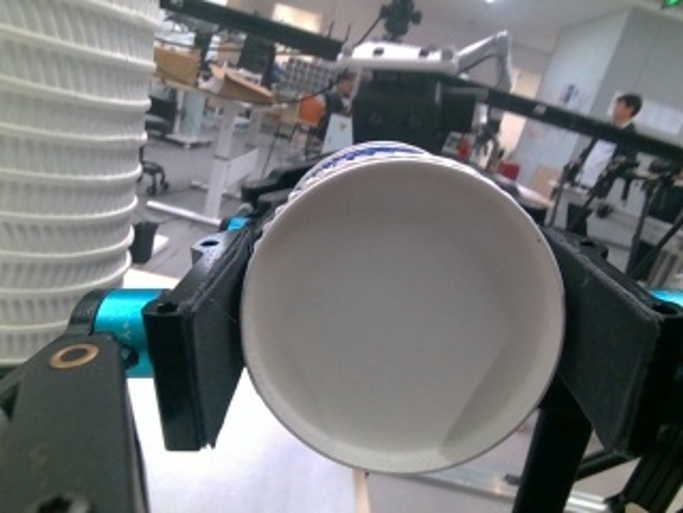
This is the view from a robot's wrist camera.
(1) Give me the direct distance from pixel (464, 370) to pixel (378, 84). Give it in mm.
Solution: 156
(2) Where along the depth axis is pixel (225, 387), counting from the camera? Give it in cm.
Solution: 8.6
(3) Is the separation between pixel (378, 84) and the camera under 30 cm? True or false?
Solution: True
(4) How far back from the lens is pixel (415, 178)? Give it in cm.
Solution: 8.3
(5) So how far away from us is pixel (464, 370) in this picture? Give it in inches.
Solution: 3.4
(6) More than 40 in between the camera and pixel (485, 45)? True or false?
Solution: True
